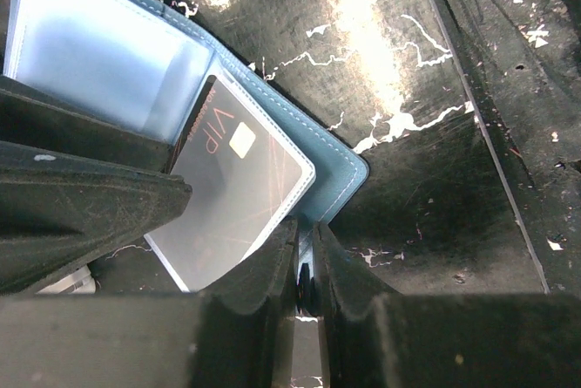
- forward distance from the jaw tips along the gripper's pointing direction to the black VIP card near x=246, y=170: 1.4 cm
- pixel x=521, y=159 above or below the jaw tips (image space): Above
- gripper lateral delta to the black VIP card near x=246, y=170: Left: 2.2 cm
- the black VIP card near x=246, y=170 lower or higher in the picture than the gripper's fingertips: Higher
